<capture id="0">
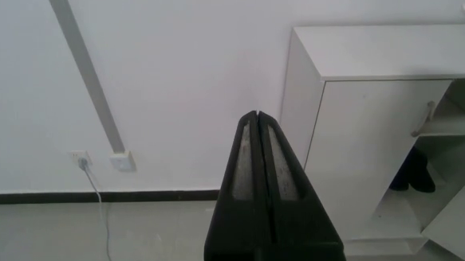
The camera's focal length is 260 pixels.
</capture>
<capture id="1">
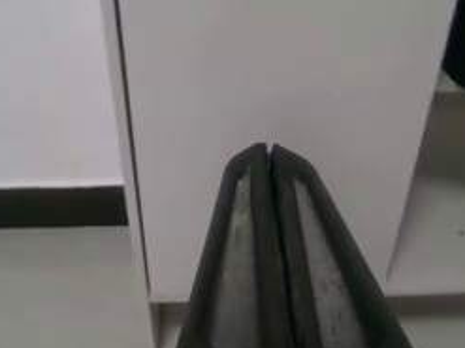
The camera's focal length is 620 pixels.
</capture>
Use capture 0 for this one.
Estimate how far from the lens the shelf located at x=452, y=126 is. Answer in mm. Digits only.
594
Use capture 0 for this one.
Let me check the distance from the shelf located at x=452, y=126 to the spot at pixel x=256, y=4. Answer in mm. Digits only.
533
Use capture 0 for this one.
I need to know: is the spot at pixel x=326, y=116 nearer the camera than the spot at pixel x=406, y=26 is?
Yes
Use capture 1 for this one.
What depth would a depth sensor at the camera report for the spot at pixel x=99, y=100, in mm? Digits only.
688
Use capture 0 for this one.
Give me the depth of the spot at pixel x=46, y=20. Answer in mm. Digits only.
572
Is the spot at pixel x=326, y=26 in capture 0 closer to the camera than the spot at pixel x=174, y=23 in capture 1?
No
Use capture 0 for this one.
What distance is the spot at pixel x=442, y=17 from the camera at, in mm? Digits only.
591
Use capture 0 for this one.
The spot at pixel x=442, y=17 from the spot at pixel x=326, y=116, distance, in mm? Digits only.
429
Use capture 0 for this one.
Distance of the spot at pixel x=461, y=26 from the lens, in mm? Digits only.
585
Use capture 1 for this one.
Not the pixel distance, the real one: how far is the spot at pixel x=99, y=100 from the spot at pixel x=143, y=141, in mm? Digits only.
275
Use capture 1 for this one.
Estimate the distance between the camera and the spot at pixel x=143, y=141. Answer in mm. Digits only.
434
